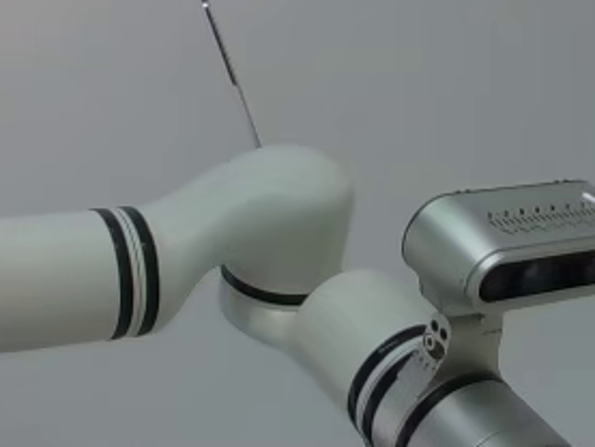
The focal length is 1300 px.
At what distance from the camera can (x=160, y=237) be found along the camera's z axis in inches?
23.71

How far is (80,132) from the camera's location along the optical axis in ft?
2.944

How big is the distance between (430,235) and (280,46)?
419mm

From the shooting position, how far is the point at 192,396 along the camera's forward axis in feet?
2.942

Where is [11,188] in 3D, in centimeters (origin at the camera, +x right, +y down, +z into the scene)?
(-18.9, -2.3, 88.8)

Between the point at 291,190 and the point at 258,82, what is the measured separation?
11.62 inches

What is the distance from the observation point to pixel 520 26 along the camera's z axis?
94.2cm

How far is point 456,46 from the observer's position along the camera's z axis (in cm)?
93.5

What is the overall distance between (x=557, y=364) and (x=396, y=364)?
40.9 cm

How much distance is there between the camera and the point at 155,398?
0.893 metres

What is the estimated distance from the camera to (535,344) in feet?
3.072

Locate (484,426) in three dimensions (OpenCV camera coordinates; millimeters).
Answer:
(75, 82, 517)

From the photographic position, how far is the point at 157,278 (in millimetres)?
596

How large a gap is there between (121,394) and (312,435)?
134 mm

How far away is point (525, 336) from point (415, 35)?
9.12 inches

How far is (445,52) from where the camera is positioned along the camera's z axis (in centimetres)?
93.4

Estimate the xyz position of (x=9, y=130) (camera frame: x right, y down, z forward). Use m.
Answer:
(-0.191, -0.062, 0.890)

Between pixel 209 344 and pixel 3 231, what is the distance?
1.131 feet
